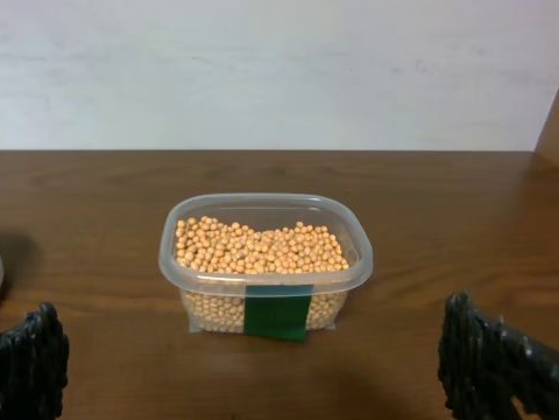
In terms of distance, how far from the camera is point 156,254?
37.4cm

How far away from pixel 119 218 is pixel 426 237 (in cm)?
35.3

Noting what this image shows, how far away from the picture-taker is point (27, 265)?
1.127 feet

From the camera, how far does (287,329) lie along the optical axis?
11.37 inches

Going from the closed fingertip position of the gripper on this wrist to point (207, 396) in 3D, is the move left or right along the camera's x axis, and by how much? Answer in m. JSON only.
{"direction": "left", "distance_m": 0.040}

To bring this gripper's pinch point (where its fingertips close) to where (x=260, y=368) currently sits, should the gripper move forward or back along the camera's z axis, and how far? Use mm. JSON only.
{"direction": "forward", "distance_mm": 181}

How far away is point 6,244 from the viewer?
0.37m

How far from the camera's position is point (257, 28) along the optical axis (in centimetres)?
53.3

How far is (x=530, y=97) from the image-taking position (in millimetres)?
664

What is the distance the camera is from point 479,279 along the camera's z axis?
15.18 inches

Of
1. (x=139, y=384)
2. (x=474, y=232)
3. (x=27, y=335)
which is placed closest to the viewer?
(x=27, y=335)

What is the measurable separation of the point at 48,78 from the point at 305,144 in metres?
0.40

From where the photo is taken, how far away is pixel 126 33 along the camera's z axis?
1.653 ft

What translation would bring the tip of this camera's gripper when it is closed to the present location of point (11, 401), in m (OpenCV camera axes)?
(-0.046, 0.005, -0.022)

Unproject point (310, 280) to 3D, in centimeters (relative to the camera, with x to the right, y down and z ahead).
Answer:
(2.0, 4.7, 25.6)

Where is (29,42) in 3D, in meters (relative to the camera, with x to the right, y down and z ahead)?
(-0.344, -0.231, 0.486)

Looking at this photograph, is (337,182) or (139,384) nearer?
(139,384)

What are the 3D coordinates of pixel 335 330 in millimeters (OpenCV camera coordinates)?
(45, 98, 313)

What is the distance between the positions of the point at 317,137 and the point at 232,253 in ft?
1.25

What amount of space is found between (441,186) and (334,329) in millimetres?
340

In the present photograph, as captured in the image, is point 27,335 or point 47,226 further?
point 47,226

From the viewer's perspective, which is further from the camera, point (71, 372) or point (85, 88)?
point (85, 88)

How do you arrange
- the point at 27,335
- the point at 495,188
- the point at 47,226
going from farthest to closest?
1. the point at 495,188
2. the point at 47,226
3. the point at 27,335

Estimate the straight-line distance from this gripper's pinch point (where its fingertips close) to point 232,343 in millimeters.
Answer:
210

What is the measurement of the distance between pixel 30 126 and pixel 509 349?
65.1cm

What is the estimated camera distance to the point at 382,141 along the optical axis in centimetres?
66.0

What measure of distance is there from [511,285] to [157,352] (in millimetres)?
334
